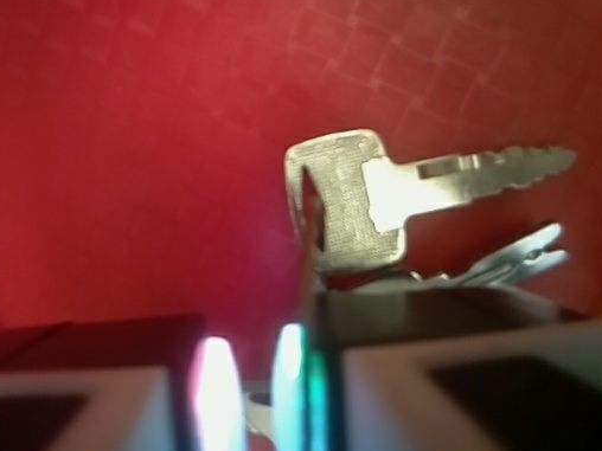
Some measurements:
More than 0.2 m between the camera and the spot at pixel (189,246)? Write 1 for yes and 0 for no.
0
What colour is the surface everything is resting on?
Red
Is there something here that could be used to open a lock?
Yes, a key
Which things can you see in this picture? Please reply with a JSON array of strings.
["metal key", "silver clip-like object", "red patterned surface", "blurry gripper fingers"]
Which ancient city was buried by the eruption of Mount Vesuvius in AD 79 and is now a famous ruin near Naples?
Pompeii
